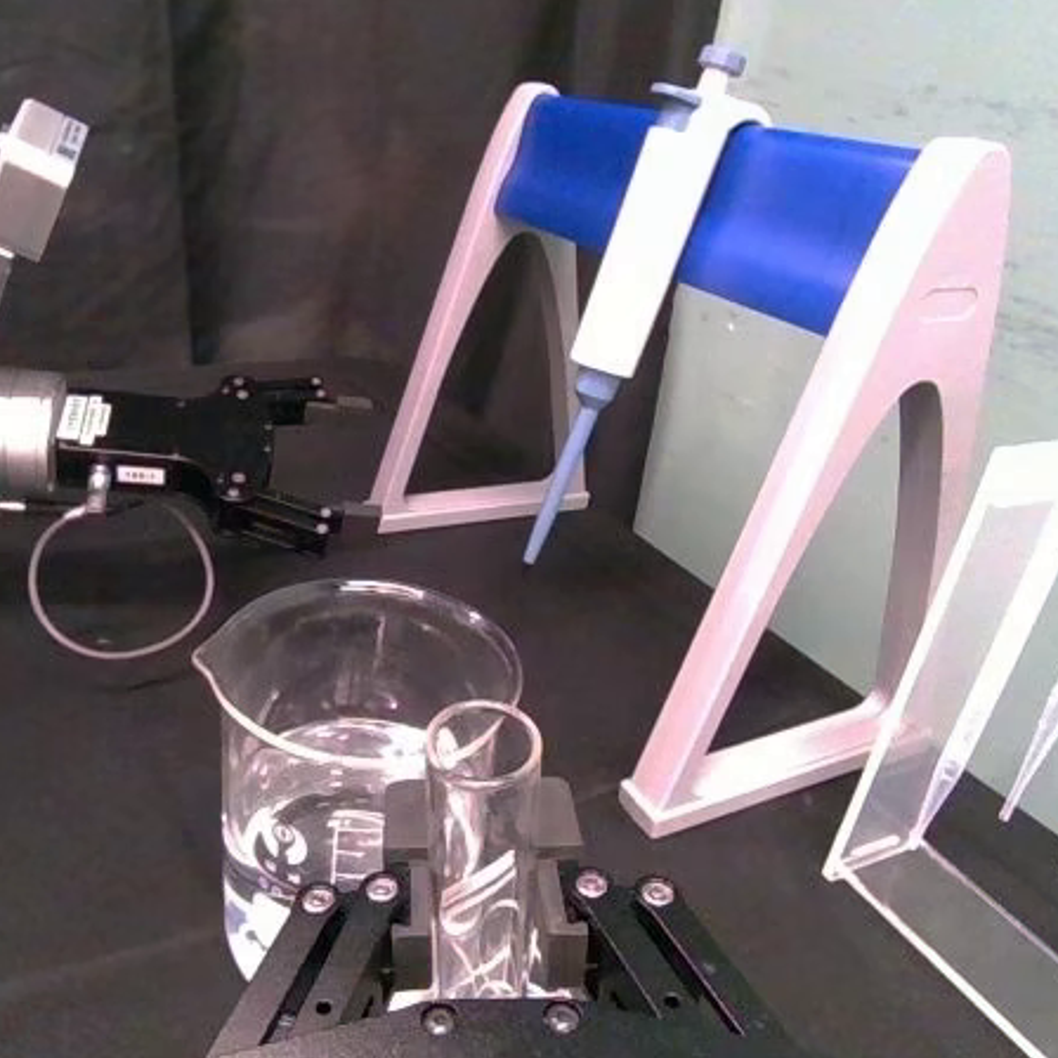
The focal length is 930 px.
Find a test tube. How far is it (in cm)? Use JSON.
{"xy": [494, 886], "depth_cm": 14.2}
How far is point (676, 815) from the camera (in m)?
0.385
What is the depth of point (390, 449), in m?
0.602
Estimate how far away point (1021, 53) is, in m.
0.641
